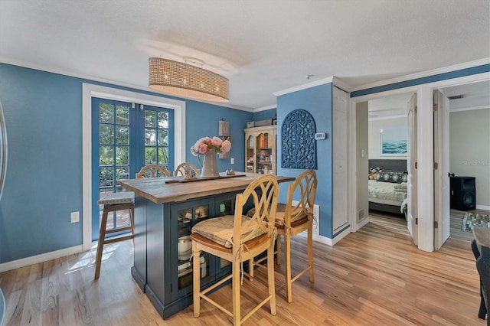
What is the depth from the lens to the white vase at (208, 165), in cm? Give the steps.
Edges: (209, 149), (213, 177)
Real size across the line of sight ≈ 29.8 cm
Size in pixels = sqrt((213 - 209)^2 + (177 - 149)^2) = 28 px
Focal length ≈ 220 px
Distance from the camera = focal length * real size / size in pixels = 220 * 29.8 / 28 = 234.1 cm
